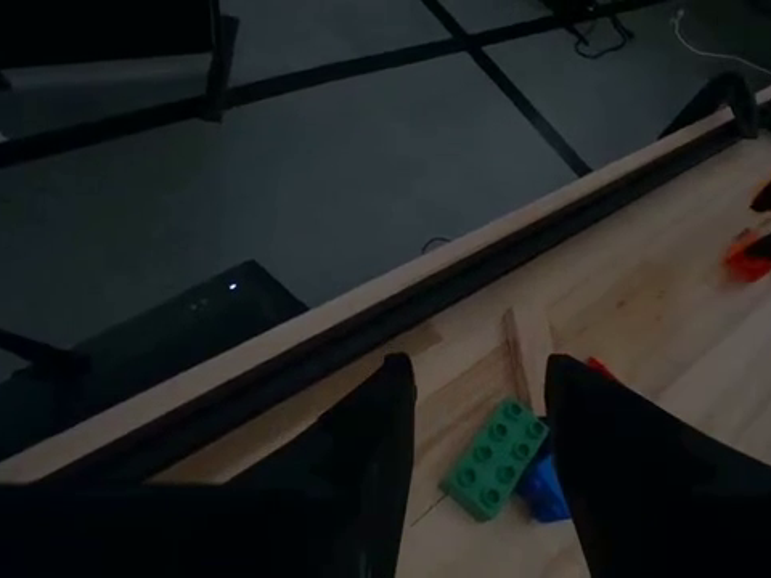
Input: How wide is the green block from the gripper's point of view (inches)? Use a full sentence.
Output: Side to side, the width of the green block is about 1.2 inches.
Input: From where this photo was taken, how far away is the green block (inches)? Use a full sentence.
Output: In this image, the depth of the green block is roughly 10.9 inches.
